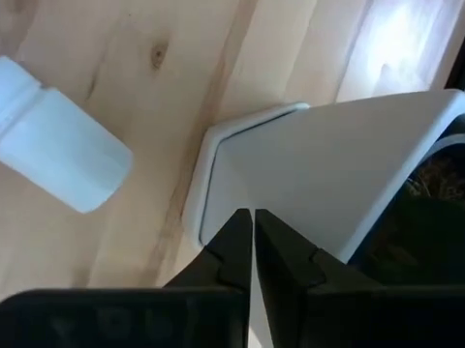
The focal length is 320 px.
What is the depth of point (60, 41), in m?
0.157
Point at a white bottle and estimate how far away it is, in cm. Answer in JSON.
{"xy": [49, 141], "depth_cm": 13.3}
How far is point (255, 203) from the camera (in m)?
0.126
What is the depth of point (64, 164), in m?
0.138
